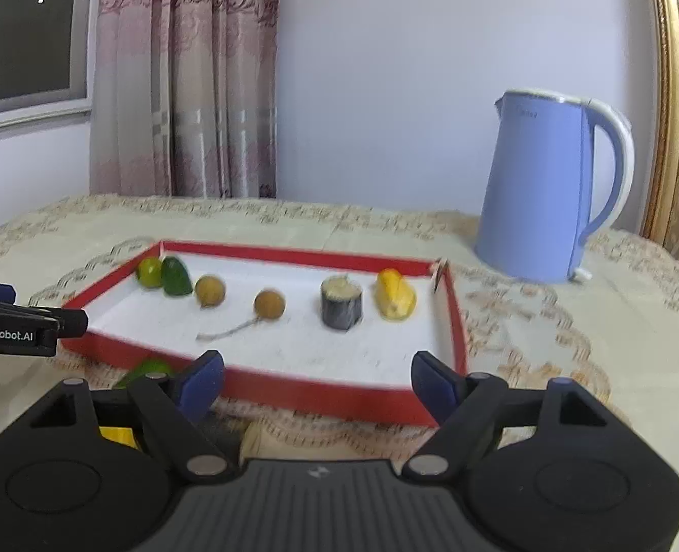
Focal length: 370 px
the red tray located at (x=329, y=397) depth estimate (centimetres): 21.8
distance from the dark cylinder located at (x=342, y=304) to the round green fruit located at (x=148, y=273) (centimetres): 20.5
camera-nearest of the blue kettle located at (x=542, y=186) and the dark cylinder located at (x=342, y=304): dark cylinder
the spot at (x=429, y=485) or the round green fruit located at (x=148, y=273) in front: spot at (x=429, y=485)
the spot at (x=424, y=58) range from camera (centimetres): 105.4
